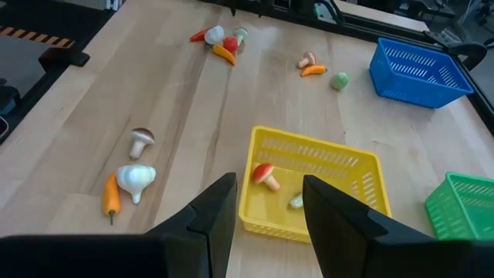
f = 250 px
Query: Tell me the along-axis distance from the gripper's tips to the red-capped mushroom at x=265, y=177. In millimeters, please.
Result: 156 mm
